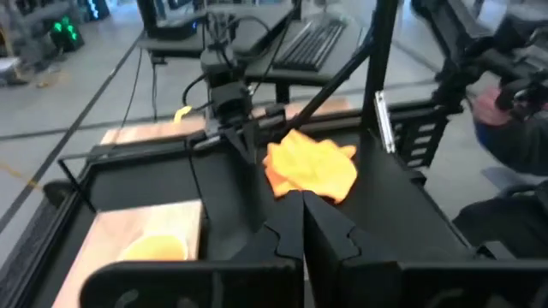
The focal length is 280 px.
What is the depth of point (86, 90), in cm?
360.9
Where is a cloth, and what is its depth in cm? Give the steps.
Pixel: (309, 165)
Edges: (263, 161), (357, 170)
Apparent size = √((357 - 263)² + (170 - 161)²) = 94 px
Real size ≈ 21.3 cm
Distance = focal length × real size / apparent size = 280 × 21.3 / 94 = 63.4 cm
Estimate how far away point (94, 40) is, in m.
4.900
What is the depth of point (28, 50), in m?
3.987
